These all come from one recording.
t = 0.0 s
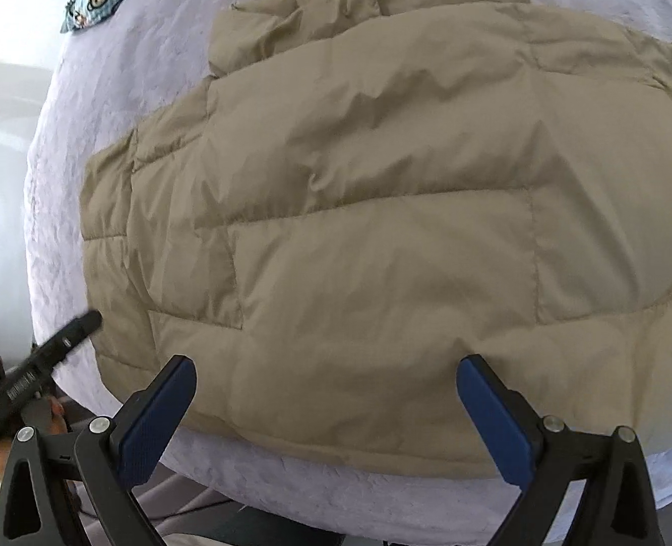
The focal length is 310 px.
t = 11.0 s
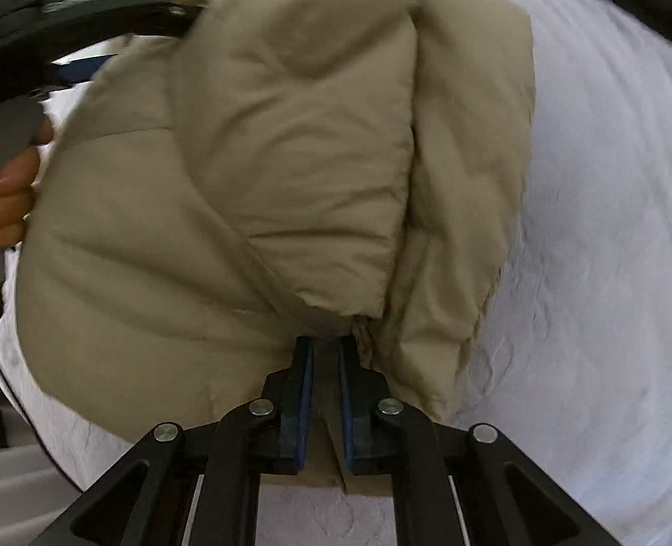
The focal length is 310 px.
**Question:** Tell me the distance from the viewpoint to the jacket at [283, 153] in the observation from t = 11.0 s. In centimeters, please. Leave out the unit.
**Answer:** 8.9

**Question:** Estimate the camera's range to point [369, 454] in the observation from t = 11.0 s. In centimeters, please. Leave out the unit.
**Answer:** 6.6

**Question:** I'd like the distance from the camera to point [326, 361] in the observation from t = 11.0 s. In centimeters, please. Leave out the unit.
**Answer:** 11.7

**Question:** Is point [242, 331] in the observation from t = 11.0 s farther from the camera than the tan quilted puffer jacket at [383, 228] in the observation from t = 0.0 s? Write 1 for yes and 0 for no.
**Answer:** 0

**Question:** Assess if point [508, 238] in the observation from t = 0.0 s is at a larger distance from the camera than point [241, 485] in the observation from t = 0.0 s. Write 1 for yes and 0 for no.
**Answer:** 0

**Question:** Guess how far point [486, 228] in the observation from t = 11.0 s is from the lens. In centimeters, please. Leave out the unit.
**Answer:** 8.8

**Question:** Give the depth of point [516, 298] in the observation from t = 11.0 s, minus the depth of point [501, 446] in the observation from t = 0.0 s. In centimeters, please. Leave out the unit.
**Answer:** 7.2

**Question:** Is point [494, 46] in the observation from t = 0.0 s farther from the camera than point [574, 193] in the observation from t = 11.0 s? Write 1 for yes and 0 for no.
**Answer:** 0

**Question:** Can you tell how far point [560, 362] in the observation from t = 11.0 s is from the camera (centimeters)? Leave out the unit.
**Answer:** 13.0

